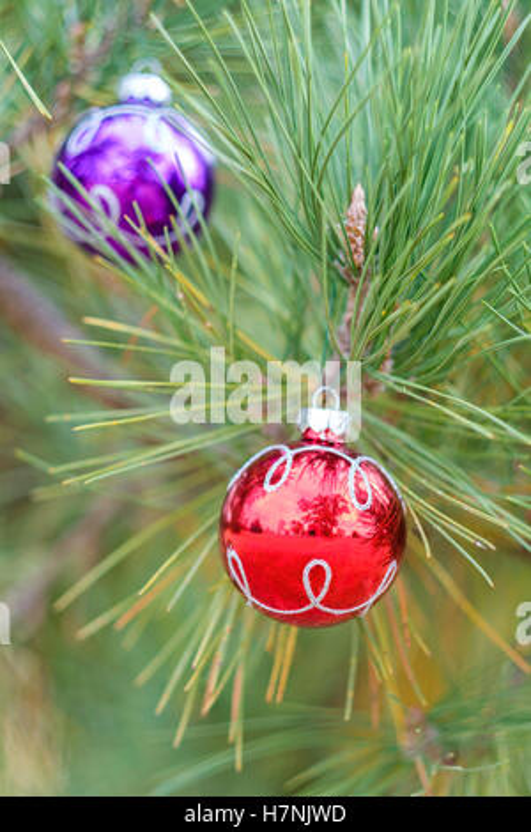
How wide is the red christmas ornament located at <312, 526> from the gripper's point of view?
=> 6.0 centimetres
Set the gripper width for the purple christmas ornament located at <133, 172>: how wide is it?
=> 5.7 centimetres
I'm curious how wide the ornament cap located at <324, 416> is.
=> 1.6 centimetres
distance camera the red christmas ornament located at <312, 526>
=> 40.4 centimetres
